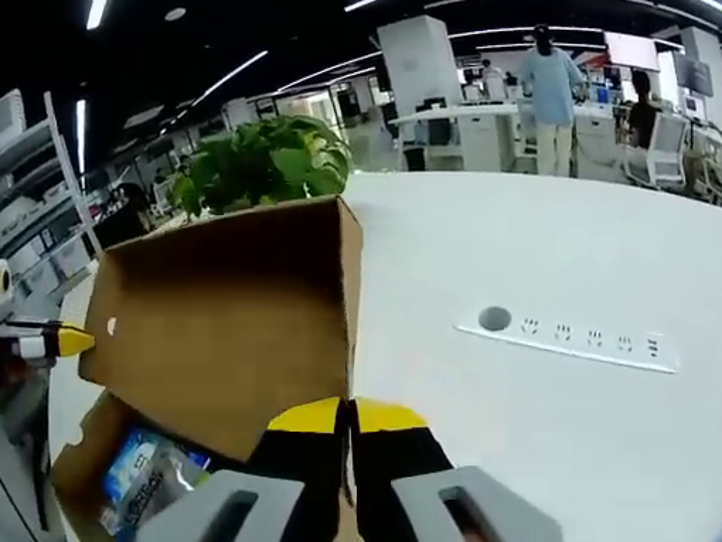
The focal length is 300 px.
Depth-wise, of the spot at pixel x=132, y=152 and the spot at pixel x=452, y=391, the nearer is the spot at pixel x=452, y=391.
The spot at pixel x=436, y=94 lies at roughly 4.1 meters from the camera.
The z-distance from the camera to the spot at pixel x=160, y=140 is 4.6 meters.
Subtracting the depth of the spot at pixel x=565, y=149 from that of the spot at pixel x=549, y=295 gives -1.5 meters.
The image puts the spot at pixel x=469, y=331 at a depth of 0.3 meters.
